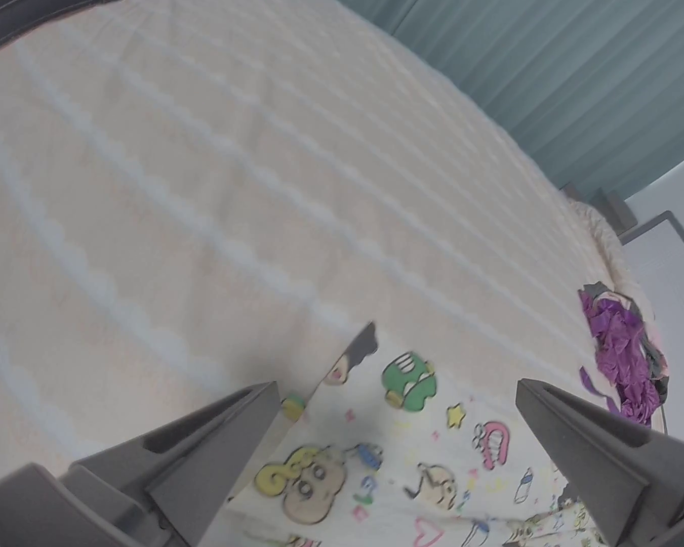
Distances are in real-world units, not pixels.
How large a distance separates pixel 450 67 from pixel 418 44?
198 millimetres

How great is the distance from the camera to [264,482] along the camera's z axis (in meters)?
0.129

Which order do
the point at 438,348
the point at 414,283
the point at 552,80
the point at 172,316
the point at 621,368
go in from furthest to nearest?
the point at 552,80 > the point at 621,368 > the point at 414,283 > the point at 438,348 > the point at 172,316

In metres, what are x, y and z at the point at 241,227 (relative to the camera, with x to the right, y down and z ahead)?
(-0.077, -0.034, 0.197)

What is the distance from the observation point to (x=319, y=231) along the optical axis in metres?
0.228

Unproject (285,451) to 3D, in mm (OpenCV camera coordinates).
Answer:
(-37, 106, 143)

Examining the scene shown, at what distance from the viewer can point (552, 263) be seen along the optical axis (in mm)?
460

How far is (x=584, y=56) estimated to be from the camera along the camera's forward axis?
647 millimetres

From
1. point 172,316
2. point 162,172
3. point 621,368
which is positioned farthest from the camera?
point 621,368

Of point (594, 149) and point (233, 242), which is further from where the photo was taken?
point (594, 149)

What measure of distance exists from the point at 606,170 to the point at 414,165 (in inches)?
65.75

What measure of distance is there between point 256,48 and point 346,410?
48.6 cm

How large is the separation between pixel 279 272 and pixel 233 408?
0.126 meters

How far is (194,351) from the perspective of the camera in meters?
0.149

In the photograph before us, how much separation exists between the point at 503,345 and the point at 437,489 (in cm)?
18.0

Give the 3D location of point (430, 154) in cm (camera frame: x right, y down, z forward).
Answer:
(14.4, -20.3, 40.2)

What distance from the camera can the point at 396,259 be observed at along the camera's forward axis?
0.254m

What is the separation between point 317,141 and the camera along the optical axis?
0.926 feet

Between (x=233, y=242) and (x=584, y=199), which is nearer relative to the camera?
(x=233, y=242)

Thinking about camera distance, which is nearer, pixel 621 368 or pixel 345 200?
pixel 345 200

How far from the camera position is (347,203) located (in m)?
0.259

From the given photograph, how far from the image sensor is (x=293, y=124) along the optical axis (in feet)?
0.913

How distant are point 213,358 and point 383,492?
142mm
